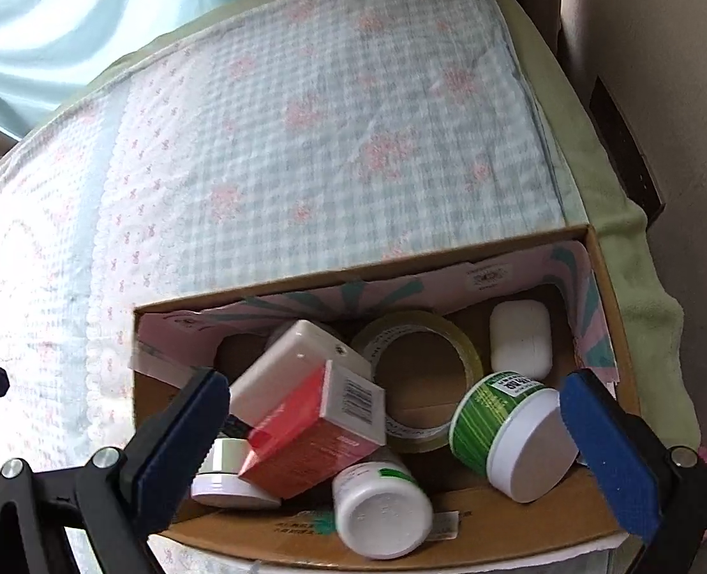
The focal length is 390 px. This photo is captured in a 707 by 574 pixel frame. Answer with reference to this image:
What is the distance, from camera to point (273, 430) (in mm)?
228

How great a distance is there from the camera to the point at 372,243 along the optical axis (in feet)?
1.058

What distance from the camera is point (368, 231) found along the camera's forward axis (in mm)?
326

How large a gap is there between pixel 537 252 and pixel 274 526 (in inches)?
9.77

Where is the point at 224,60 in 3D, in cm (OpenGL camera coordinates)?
(-18.7, 30.8, -45.9)

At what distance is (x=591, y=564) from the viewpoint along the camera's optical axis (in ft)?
0.641

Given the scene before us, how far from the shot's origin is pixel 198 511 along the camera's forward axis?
0.255m

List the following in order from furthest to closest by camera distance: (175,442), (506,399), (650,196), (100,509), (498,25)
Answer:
(650,196)
(498,25)
(506,399)
(175,442)
(100,509)

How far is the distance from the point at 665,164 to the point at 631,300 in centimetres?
26.7

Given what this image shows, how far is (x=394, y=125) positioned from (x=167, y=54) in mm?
443

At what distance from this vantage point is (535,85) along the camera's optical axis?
1.038ft

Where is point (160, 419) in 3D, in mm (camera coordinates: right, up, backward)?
(-49, -34, -87)

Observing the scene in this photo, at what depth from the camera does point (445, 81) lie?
13.48 inches

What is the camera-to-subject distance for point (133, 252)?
0.416m

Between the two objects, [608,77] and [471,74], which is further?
[608,77]

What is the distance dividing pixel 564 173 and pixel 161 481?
337 mm

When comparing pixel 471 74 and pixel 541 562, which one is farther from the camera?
pixel 471 74

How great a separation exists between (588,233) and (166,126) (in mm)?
509

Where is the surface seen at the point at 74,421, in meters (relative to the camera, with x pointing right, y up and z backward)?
(-0.367, -0.180, -0.394)

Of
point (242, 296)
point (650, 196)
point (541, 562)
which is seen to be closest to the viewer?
point (541, 562)

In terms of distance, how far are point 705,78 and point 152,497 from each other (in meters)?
0.496

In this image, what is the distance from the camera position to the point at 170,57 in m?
0.502
